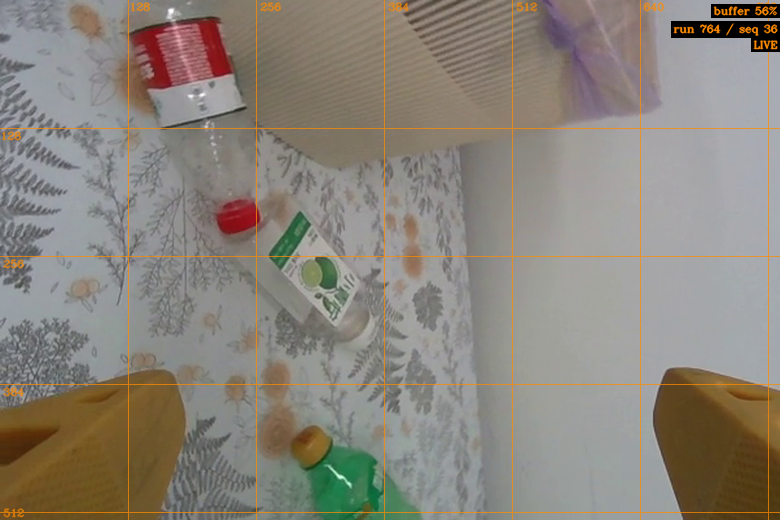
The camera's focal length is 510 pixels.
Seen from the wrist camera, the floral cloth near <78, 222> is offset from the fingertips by 22 cm left.
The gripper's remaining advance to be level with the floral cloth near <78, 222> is 22 cm.
